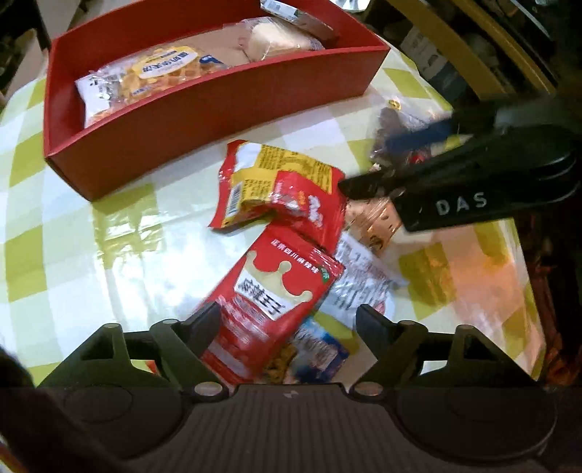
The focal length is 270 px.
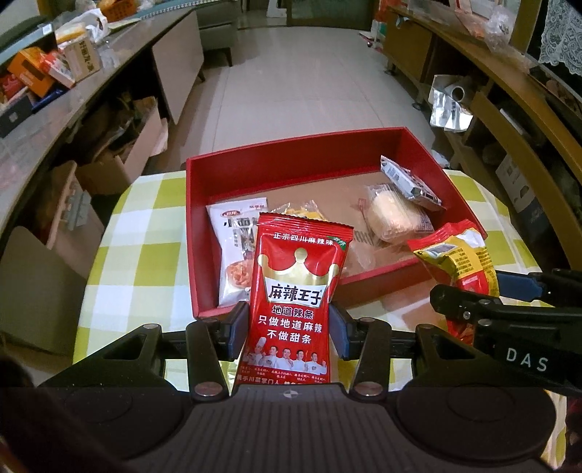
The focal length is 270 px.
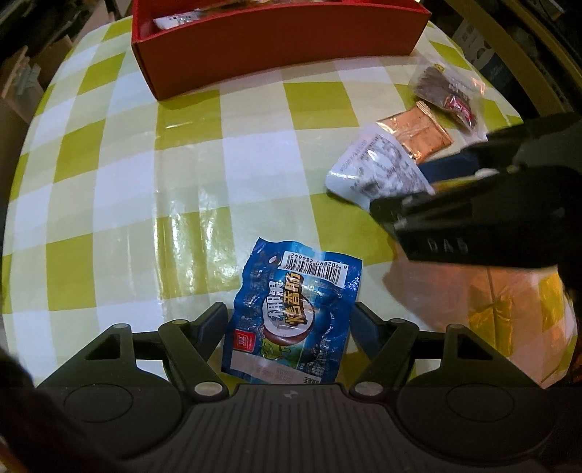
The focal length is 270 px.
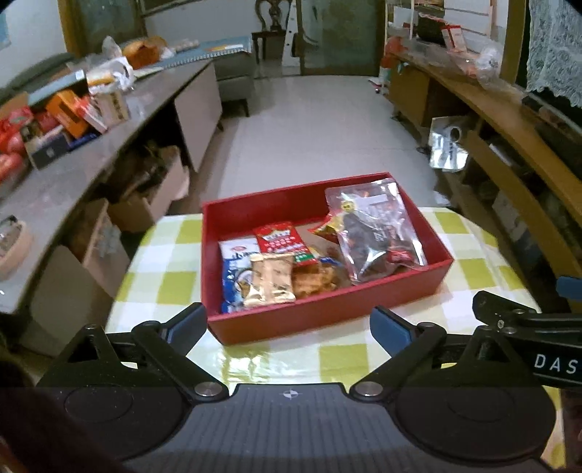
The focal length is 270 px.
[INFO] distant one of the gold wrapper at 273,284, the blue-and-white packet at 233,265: The blue-and-white packet
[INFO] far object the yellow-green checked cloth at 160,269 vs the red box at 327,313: The yellow-green checked cloth
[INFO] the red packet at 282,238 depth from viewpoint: 36.6 cm
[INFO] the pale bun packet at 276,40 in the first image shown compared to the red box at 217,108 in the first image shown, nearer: The red box
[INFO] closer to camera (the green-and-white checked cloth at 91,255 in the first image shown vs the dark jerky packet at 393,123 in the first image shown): The green-and-white checked cloth
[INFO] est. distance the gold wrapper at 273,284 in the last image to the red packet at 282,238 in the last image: 10.3 cm
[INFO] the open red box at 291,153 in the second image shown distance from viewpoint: 31.4 cm
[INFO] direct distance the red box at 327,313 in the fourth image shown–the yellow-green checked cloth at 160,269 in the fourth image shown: 26.2 cm
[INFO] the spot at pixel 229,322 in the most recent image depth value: 26.1 cm
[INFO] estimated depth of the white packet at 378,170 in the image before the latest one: 17.8 cm
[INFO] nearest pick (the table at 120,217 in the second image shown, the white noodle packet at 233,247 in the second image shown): The white noodle packet
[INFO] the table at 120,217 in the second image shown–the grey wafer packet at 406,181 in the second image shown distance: 37.1 cm
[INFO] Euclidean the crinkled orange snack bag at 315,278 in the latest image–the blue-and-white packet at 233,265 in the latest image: 10.5 cm
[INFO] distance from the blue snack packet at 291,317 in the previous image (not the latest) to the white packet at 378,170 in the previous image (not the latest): 11.4 cm
